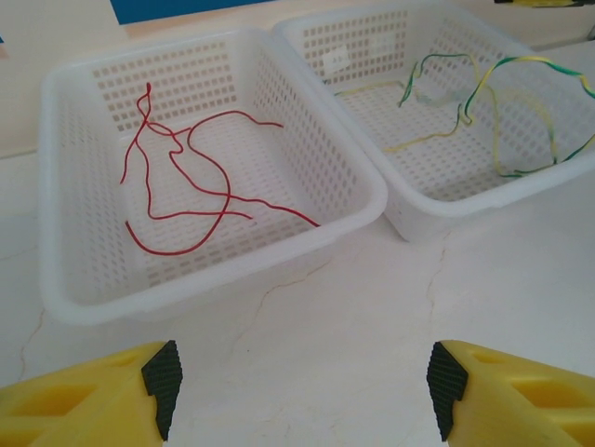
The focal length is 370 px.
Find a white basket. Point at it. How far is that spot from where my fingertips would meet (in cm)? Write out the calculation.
Where the fingertips would meet: at (304, 359), depth: about 9.4 cm
White basket: at (307, 167), depth: about 40.1 cm
Ahead = object depth - fingertip depth = 40.1 - 9.4 = 30.7 cm
Right of the fingertips: about 0.8 cm
Down from the fingertips: about -9.6 cm
Total distance = sqrt(ahead^2 + right^2 + down^2) = sqrt(30.7^2 + 0.8^2 + (-9.6)^2) = 32.2 cm
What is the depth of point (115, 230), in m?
0.365
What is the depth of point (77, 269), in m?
0.273
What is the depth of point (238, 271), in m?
0.246
